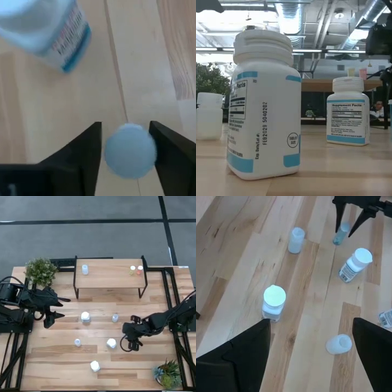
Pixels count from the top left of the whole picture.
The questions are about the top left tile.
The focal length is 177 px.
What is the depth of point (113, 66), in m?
0.156
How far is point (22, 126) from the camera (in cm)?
15.9
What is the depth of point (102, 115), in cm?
15.3
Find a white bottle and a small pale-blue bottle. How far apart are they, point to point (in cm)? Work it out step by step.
White bottle: pixel (39, 26), depth ~ 9.4 cm
Small pale-blue bottle: pixel (130, 151), depth ~ 8.8 cm
Offset across the image ~ 8.1 cm
Depth offset = 9.4 - 8.8 = 0.6 cm
Distance = sqrt(offset across the image**2 + depth offset**2) = sqrt(8.1**2 + 0.6**2) = 8.1 cm
